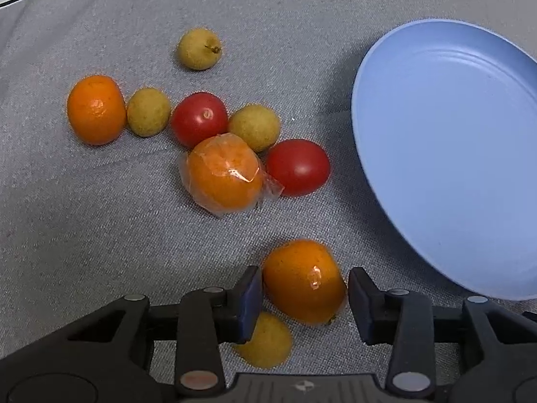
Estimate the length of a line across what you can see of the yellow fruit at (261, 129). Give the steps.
Real span ~ 2.6 cm
Opposite edges: (238, 111), (276, 140)
Apparent span = sqrt((276 - 238)**2 + (140 - 111)**2) = 48 px
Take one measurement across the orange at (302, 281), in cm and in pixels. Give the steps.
Real span ~ 3.9 cm
Opposite edges: (288, 242), (318, 324)
Apparent span = sqrt((318 - 288)**2 + (324 - 242)**2) = 87 px
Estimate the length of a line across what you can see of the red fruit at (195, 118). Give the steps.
Real span ~ 3.0 cm
Opposite edges: (172, 130), (224, 105)
Apparent span = sqrt((224 - 172)**2 + (130 - 105)**2) = 58 px
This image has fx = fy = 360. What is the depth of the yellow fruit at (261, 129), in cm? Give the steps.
Depth = focal length * real span / apparent span = 360 * 2.6 / 48 = 19.5 cm
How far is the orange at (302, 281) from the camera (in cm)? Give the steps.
Depth = focal length * real span / apparent span = 360 * 3.9 / 87 = 16.1 cm
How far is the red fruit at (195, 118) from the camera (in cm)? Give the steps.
Depth = focal length * real span / apparent span = 360 * 3.0 / 58 = 18.6 cm
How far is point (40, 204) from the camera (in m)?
0.169
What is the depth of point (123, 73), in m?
0.205
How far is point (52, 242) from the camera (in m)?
0.164
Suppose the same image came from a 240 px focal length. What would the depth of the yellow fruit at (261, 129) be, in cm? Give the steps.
Depth = focal length * real span / apparent span = 240 * 2.6 / 48 = 13.0 cm
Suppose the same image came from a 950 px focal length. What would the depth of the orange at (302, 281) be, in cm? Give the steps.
Depth = focal length * real span / apparent span = 950 * 3.9 / 87 = 42.6 cm
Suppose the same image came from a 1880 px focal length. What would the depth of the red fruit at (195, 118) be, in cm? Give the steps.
Depth = focal length * real span / apparent span = 1880 * 3.0 / 58 = 97.2 cm
